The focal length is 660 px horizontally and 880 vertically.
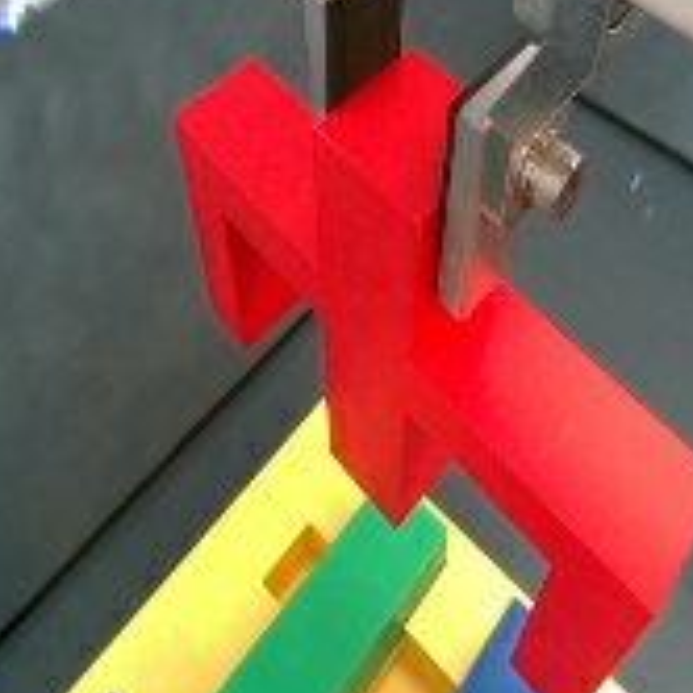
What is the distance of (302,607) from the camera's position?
0.923 feet

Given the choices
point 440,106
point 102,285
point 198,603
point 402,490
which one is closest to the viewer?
point 440,106

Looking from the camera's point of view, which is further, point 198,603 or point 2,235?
point 2,235

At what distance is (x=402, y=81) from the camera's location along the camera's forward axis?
15.1 cm

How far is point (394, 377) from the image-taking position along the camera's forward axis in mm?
166

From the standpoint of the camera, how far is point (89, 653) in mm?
361

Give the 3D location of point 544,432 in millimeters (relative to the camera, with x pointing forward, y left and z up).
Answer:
(147, -45, -15)

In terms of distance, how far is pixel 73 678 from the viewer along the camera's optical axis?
35.5 centimetres

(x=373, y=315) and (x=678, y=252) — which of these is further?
(x=678, y=252)

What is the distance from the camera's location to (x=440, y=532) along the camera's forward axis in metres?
0.30

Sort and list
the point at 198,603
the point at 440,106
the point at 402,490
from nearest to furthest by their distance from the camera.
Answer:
the point at 440,106 → the point at 402,490 → the point at 198,603

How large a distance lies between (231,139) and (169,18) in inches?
10.26

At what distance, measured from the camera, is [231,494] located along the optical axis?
405mm

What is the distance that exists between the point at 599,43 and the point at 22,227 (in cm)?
35.4

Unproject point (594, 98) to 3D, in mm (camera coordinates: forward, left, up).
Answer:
(569, -220, 165)

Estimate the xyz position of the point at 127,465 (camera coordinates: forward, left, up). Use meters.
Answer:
(0.398, 0.132, -0.054)

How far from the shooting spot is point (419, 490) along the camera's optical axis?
0.21 m

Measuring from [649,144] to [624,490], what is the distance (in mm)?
481

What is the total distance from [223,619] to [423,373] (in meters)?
0.20

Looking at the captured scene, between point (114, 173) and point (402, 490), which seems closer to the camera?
point (402, 490)

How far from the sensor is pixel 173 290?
415 mm

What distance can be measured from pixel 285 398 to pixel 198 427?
0.192 feet

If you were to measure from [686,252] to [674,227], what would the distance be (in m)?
0.02
